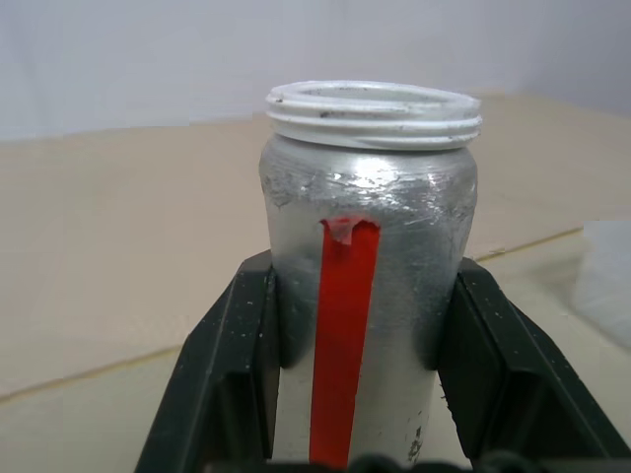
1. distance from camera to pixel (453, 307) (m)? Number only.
0.076
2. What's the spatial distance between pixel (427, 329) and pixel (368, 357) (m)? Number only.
0.013
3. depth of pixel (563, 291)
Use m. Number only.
0.210
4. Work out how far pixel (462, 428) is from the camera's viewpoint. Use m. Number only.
0.072
